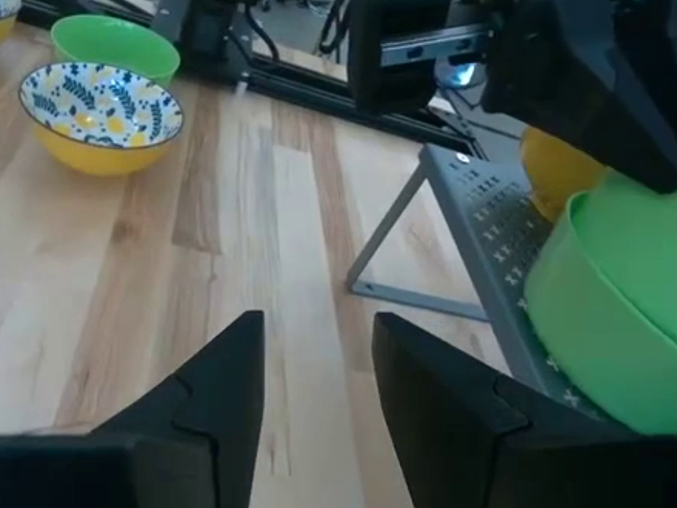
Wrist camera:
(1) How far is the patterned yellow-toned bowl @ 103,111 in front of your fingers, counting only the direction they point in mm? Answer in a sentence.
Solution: The axial distance from the jaws to the patterned yellow-toned bowl @ 103,111 is 351 millimeters.
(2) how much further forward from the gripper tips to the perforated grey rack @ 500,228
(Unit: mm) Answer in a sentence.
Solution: Ignoring sideways offset, the perforated grey rack @ 500,228 is ahead of the fingertips along the gripper's pointing direction by 171 millimeters.
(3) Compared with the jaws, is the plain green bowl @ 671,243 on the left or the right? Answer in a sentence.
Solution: To line up with the plain green bowl @ 671,243, the gripper must shift right.
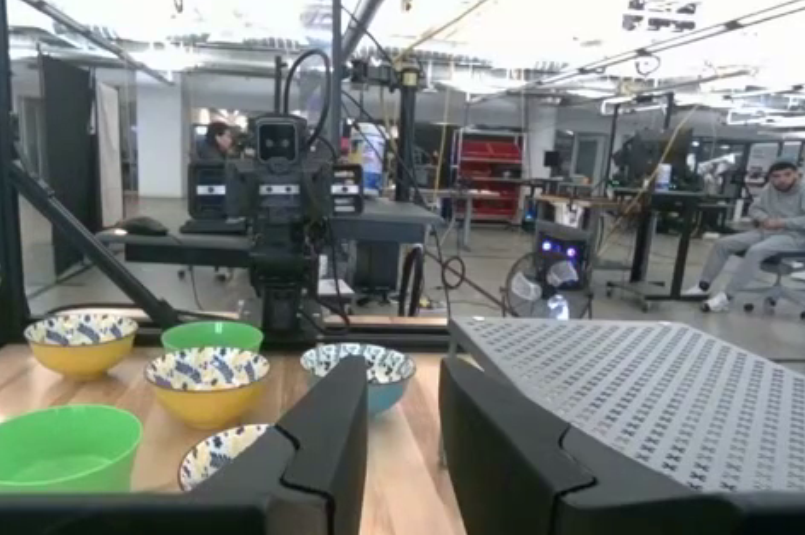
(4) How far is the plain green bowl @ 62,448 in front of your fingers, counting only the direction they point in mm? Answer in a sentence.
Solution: The axial distance from the jaws to the plain green bowl @ 62,448 is 285 millimeters.
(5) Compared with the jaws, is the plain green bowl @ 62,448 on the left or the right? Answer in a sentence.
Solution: To line up with the plain green bowl @ 62,448, the gripper must shift left.
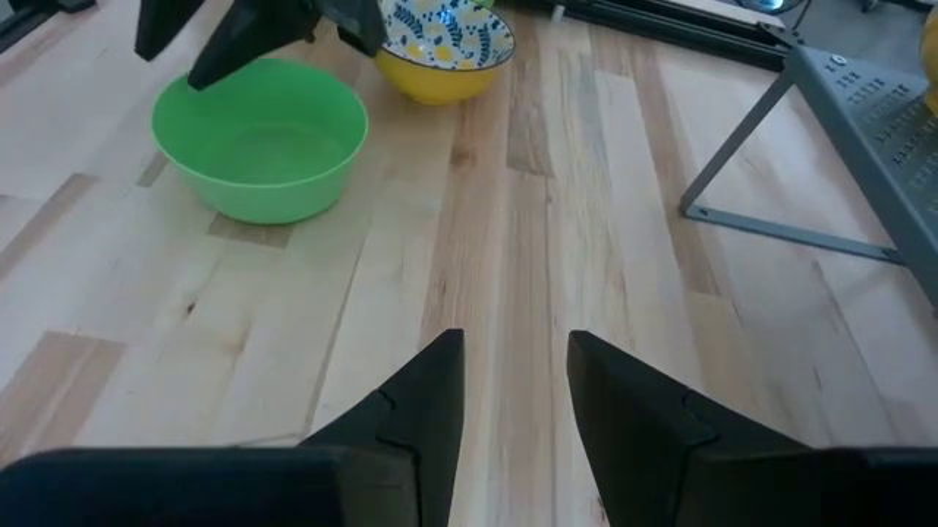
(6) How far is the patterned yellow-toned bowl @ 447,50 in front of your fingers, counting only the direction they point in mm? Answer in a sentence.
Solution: The axial distance from the jaws to the patterned yellow-toned bowl @ 447,50 is 362 millimeters.
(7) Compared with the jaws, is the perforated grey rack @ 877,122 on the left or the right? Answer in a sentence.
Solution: To line up with the perforated grey rack, the gripper must shift right.
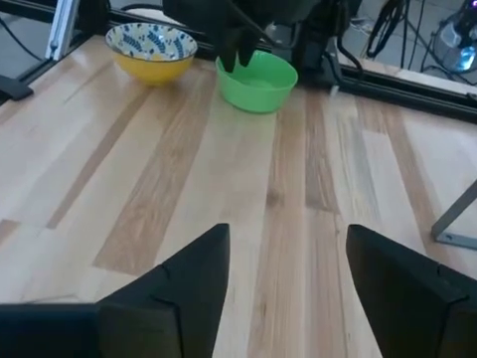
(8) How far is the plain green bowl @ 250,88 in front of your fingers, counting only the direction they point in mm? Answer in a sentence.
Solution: The axial distance from the jaws to the plain green bowl is 347 millimeters.
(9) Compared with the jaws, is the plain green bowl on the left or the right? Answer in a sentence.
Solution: To line up with the plain green bowl, the gripper must shift left.
